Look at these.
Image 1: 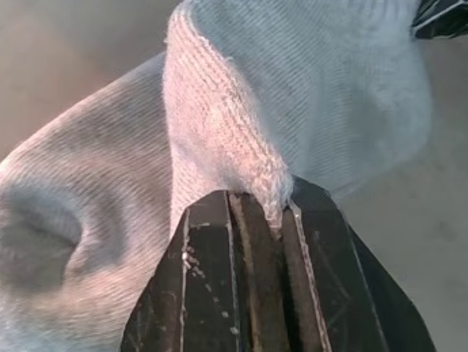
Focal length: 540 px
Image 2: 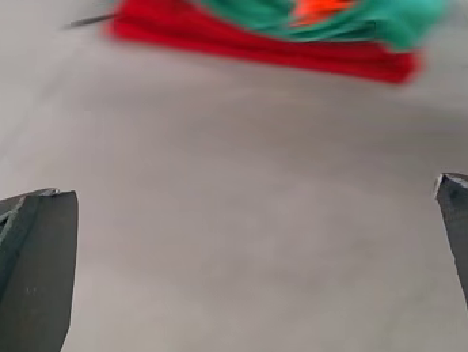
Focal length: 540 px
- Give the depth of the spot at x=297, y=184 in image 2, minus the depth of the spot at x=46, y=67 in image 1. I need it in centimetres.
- 12.5 cm
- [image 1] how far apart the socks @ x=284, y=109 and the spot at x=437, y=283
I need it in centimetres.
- 10.9 cm
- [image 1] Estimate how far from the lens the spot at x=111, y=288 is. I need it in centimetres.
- 11.2 cm
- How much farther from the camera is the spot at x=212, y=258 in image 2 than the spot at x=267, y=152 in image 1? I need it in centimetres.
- 15.2 cm
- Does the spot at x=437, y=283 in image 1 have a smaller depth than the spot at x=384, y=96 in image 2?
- yes
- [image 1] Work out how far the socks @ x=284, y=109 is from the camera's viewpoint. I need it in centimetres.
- 12.1 cm
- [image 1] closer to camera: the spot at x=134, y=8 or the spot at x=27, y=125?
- the spot at x=27, y=125
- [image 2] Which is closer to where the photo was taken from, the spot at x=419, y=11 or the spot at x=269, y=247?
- the spot at x=269, y=247
